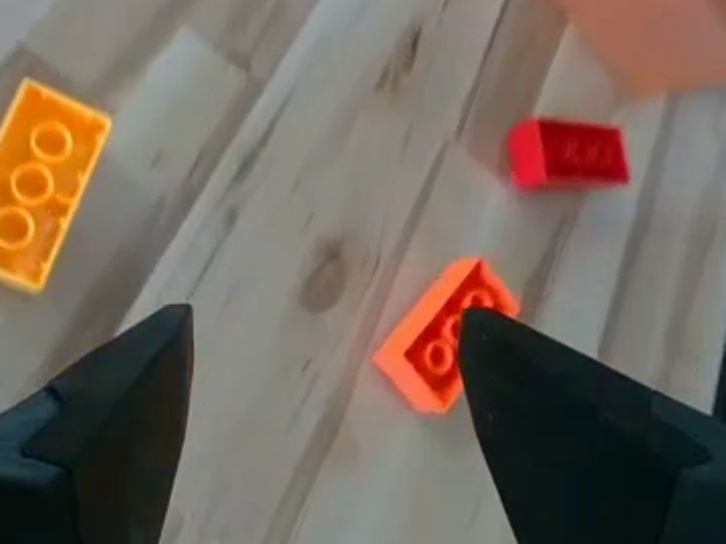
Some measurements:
Measured from the camera's view, what's the offset of the long orange block near (416, 357) from the yellow-orange block near (17, 212) in left/right, up/down and forward/back? -> Right 0.14 metres, then down 0.06 metres, then forward 0.06 metres
What's the sideways direction that gets the gripper clear of the small red block near (567, 152)? -> Left
quick one: in the image, would the small red block near (567, 152) go down or up to get to the long orange block near (416, 357)? -> Down
Against the yellow-orange block near (17, 212) as a reference, what is the depth of the small red block near (567, 152) relative to the camera? Answer farther or closer. -> Farther
